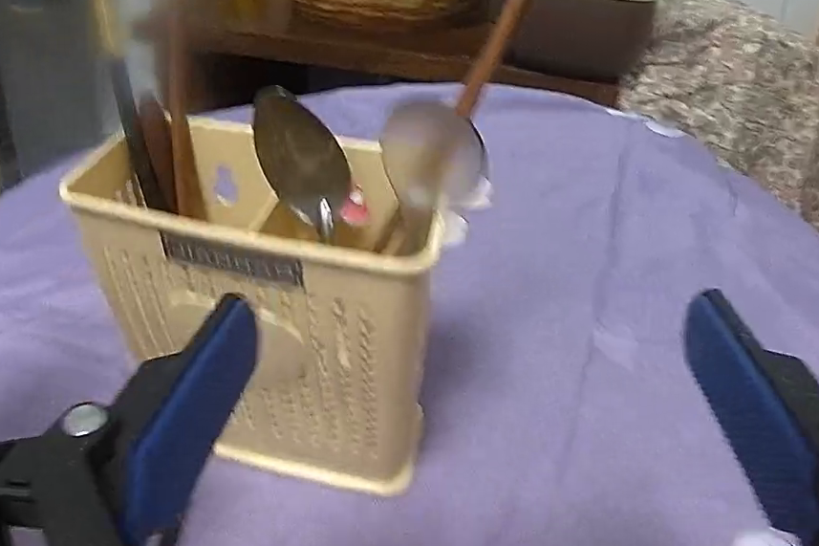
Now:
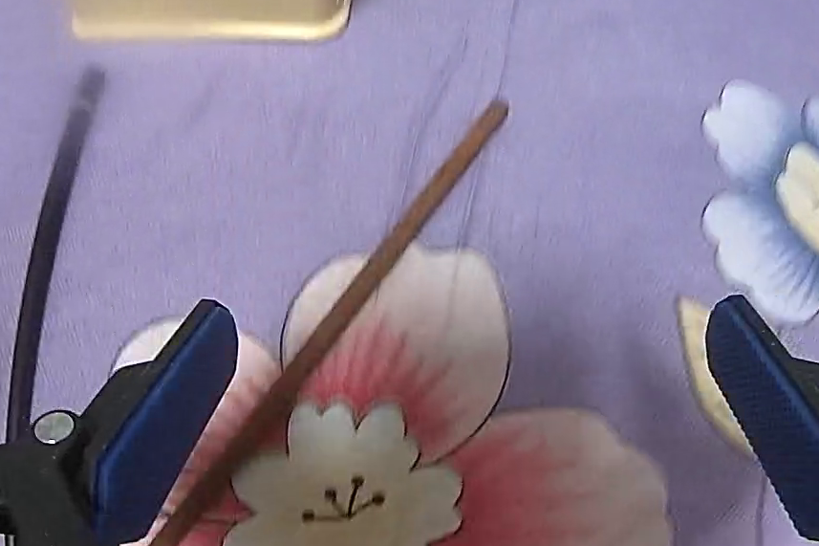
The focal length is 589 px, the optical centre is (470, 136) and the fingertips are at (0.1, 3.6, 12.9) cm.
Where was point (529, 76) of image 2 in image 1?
[566, 541]
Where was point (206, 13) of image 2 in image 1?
[286, 457]
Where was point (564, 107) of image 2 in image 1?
out of view
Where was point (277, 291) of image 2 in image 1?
out of view
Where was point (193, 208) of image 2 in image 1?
out of view
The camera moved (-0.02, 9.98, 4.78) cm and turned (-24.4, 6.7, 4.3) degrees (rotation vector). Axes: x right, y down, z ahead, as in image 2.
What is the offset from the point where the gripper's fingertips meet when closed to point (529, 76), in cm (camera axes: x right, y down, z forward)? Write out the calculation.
Match in image 1: (566, 541)
Lens distortion: too large to triangulate
Depth by eye ≈ 23.7 cm
Right of the camera = (x - centre x) × depth / focal length = (529 - 470) × 23.7 / 589 = 2.4 cm
Down from the camera = (y - centre y) × depth / focal length = (76 - 136) × 23.7 / 589 = -2.4 cm
From the fingertips = (right, down, depth) - fingertips = (2.4, -2.4, 23.7) - (0.1, 3.6, 12.9) = (2.3, -6.0, 10.8) cm
Between the fingers? no
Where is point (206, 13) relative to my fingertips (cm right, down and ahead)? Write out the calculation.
Match in image 1: (286, 457)
Lens distortion: too large to triangulate
Depth by eye ≈ 22.3 cm
Right of the camera ≈ -10.9 cm
Down from the camera ≈ -5.1 cm
From the fingertips = (right, down, depth) - fingertips = (-10.9, -5.1, 22.3) - (0.1, 3.6, 12.9) = (-11.0, -8.7, 9.4) cm
Between the fingers? no
